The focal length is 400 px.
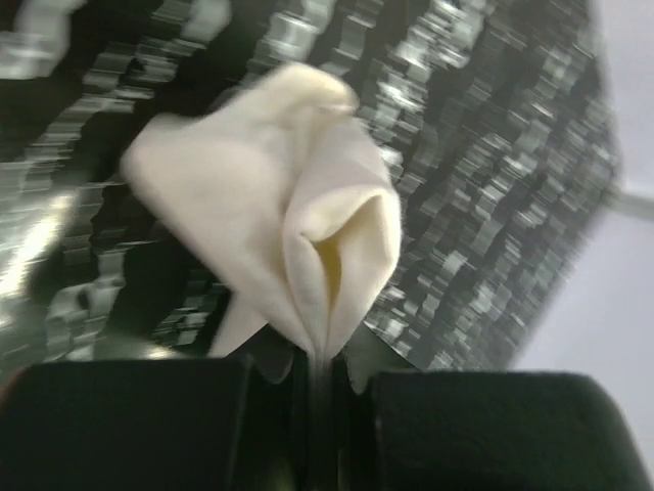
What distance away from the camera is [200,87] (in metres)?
0.234

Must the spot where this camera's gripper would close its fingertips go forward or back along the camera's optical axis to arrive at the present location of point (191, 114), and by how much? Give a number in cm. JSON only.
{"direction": "forward", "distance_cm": 8.6}

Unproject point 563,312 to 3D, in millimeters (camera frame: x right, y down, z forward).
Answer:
(467, 125, 785)

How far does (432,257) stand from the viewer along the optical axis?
17.45 inches

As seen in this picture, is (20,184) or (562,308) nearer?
(20,184)

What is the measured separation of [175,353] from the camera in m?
0.287

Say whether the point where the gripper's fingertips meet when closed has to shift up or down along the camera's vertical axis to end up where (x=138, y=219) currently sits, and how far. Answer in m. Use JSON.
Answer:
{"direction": "up", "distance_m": 0.037}

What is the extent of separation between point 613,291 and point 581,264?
0.239ft

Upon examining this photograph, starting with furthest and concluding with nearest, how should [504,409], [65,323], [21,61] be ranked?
[65,323] > [21,61] > [504,409]

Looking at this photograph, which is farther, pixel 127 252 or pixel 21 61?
pixel 127 252

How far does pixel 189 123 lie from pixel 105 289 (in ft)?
0.371

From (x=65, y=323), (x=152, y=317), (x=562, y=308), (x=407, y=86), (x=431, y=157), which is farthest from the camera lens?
(x=562, y=308)

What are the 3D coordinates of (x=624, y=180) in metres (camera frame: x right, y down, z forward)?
(0.565, -0.131, 0.752)

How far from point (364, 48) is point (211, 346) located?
0.251 m

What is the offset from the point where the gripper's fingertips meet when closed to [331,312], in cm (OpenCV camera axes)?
(0.3, -0.3, -4.8)

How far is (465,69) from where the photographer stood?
0.369 meters

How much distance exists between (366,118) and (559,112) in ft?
1.097

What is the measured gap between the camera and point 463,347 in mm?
573

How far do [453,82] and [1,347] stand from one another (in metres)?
0.390

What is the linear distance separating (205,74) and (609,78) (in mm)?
587

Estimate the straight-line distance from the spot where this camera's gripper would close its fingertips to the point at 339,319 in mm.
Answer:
50

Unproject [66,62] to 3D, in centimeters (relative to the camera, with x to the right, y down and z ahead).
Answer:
(-12.8, -9.1, 19.2)

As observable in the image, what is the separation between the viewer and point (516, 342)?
2.286ft

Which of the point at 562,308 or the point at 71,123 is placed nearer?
the point at 71,123

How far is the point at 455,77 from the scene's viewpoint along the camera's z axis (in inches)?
14.32

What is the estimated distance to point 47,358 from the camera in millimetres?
235

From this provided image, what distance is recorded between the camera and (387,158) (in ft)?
1.140
